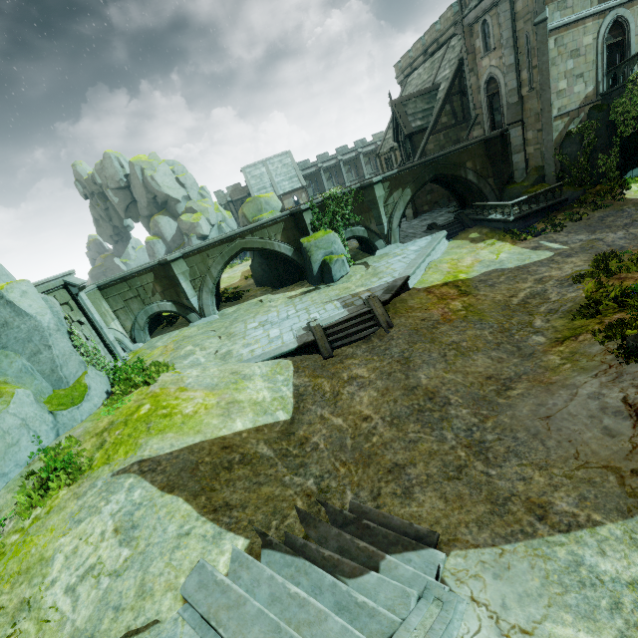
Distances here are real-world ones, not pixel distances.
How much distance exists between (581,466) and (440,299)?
9714mm

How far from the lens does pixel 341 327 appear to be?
1480 cm

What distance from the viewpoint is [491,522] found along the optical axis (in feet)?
20.5

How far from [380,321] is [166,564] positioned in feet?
36.2

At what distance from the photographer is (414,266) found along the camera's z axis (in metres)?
18.1

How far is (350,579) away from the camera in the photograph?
5656 millimetres

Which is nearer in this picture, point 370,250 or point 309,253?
point 309,253

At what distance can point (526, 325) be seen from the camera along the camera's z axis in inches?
486

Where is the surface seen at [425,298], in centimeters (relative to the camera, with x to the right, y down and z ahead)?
(530, -102, 1594)

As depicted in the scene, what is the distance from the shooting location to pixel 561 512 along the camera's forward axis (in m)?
5.91

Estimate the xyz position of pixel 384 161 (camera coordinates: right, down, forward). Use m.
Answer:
(8.34, -20.06, 40.75)

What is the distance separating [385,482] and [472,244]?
60.1 ft

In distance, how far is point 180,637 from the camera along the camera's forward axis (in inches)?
212

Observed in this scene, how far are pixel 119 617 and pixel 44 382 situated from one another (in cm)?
945

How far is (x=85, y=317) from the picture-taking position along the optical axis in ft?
59.9

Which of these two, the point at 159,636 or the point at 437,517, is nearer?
the point at 159,636

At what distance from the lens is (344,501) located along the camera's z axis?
756 centimetres

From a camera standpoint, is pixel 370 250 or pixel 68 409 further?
pixel 370 250

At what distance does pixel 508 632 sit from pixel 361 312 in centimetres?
1143

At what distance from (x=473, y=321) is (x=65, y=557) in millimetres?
14527

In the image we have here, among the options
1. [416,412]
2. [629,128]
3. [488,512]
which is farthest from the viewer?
[629,128]

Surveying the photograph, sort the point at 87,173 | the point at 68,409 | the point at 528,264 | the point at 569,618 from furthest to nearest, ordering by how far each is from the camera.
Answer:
1. the point at 87,173
2. the point at 528,264
3. the point at 68,409
4. the point at 569,618

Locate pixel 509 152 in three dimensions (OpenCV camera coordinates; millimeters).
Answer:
(13633, -11925, 22781)
